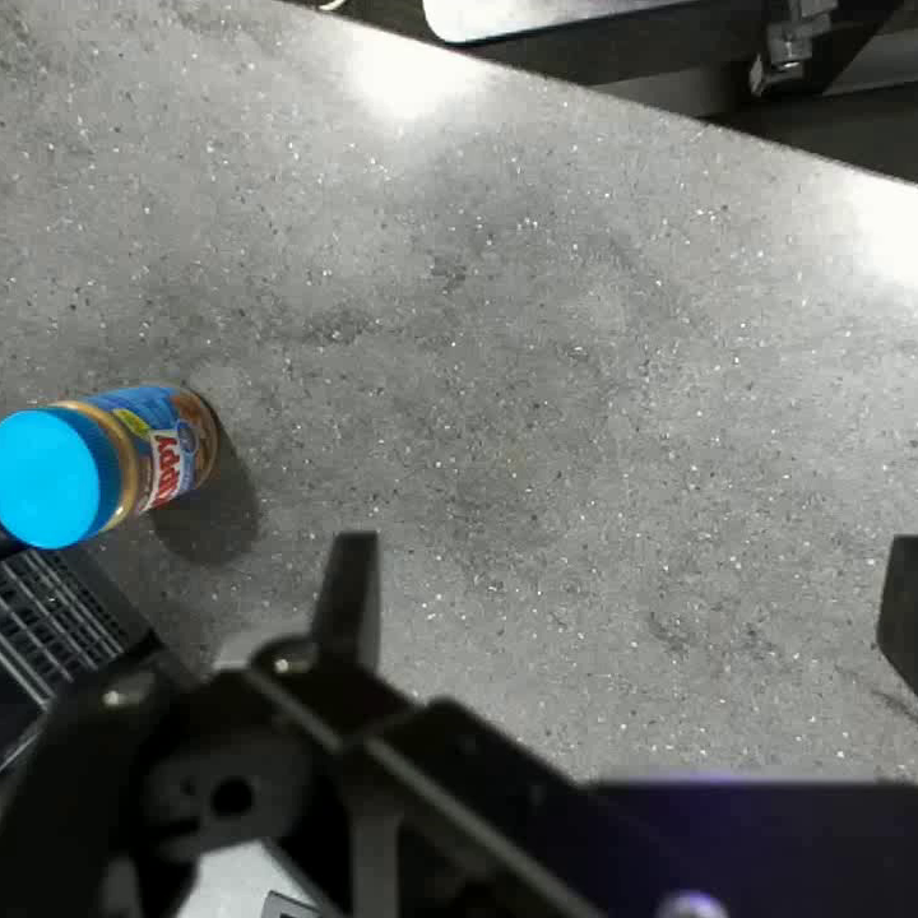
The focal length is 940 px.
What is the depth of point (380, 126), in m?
0.538
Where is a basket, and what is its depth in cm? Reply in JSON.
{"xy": [26, 606], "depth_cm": 55.3}
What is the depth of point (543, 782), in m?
0.087
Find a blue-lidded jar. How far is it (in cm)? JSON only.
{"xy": [42, 480], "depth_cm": 47.4}
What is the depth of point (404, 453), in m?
0.572
